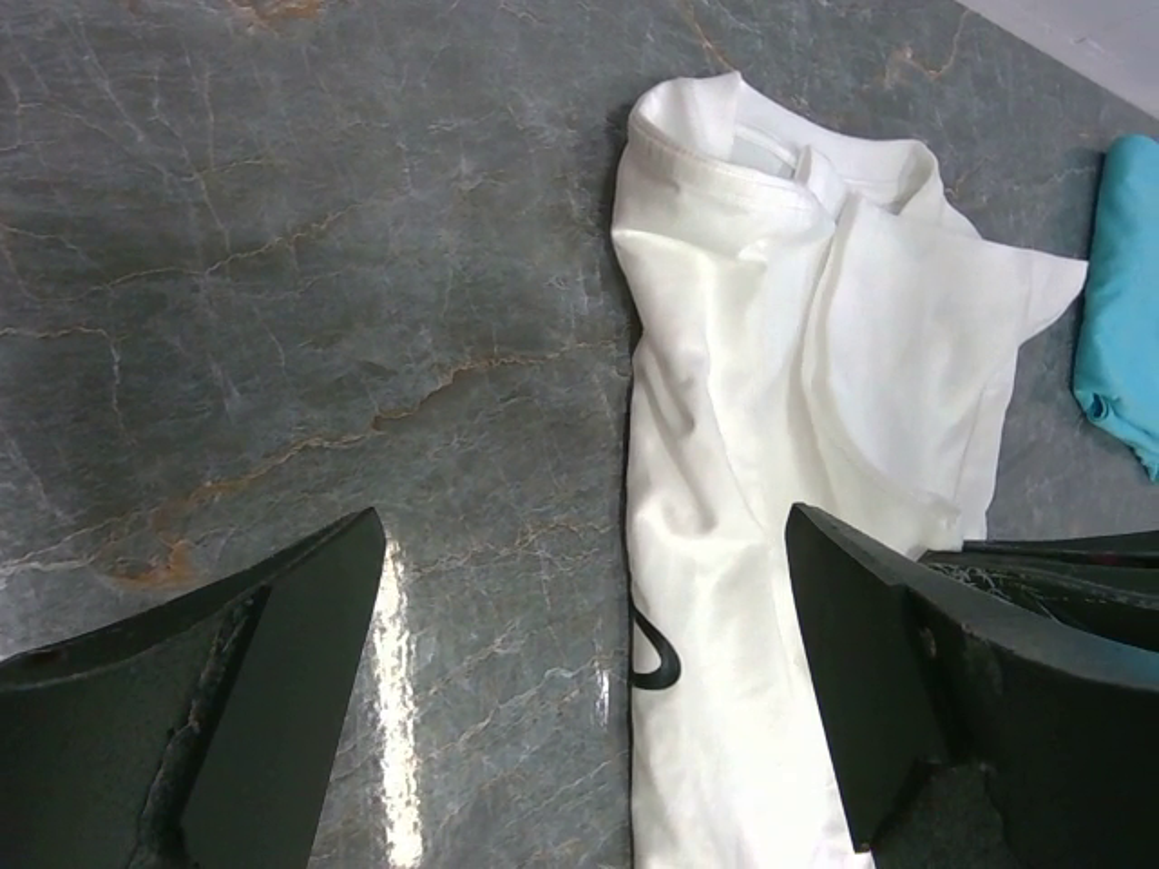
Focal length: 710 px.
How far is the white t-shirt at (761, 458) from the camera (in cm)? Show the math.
Physical size ≈ 32.8 cm
Opposite edges: (632, 816), (877, 142)
Size in the image = √((877 − 632)² + (816 − 142)²) = 717 px
Distance from the camera = focal length × physical size / size in the image = 710 × 32.8 / 717 = 32.5 cm
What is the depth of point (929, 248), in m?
0.368
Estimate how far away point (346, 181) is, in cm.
20.9
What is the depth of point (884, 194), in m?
0.360
